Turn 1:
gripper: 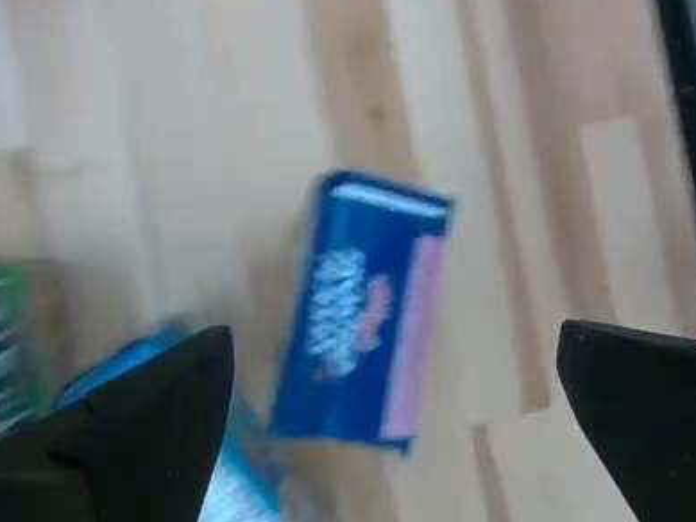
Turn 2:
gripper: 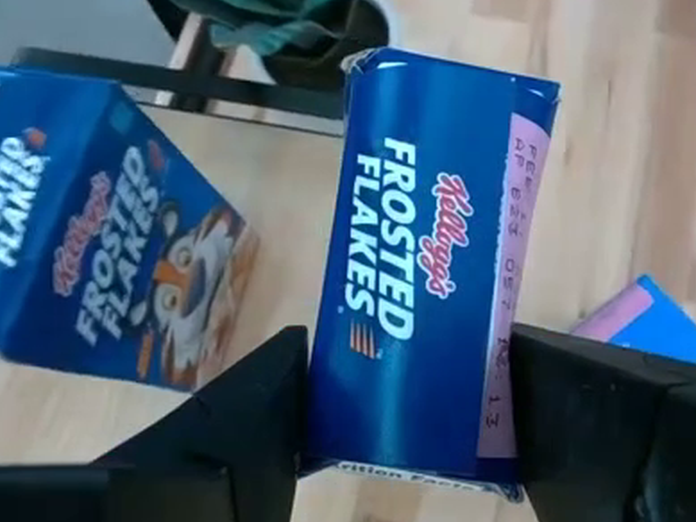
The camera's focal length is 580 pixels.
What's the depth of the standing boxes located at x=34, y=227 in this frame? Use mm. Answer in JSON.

{"estimate_mm": 131}

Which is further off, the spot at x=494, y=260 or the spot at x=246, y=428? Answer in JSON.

{"estimate": "spot at x=494, y=260"}

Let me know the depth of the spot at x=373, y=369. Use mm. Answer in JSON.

{"estimate_mm": 91}

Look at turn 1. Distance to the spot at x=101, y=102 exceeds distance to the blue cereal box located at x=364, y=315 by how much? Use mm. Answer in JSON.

{"estimate_mm": 114}

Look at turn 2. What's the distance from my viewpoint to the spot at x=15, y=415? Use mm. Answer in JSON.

{"estimate_mm": 250}

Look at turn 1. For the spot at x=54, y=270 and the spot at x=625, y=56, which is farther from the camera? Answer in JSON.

{"estimate": "spot at x=625, y=56"}

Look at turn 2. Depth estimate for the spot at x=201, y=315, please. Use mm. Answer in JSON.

{"estimate_mm": 211}

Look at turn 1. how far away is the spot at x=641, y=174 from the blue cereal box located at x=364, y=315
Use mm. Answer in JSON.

{"estimate_mm": 221}

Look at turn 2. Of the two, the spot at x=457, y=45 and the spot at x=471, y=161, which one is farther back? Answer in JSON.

{"estimate": "spot at x=457, y=45"}

